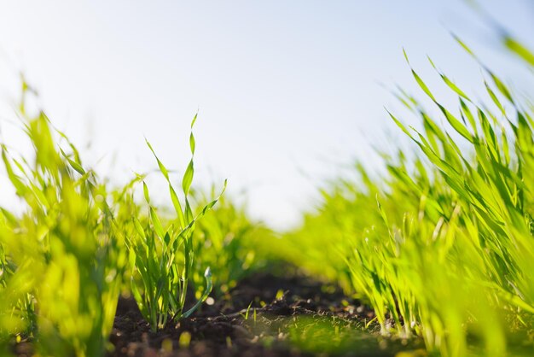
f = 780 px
how far away is the grass clump at <166, 254> from the camera in this shot
Tell me briefly. Looks like 64 cm.
What is the distance between the grass clump at <166, 254> and the surface at <476, 272>, measured point to point? Tell me briefly. ~25 cm
depth of the surface at <70, 291>
Tell me briefly. It's 52 cm away.
Which is the more distant of the surface at <441, 282> and the surface at <484, 145>? Tell me briefly. It would be the surface at <484, 145>.
depth of the surface at <476, 272>
Tell me briefly. The depth is 62 cm.
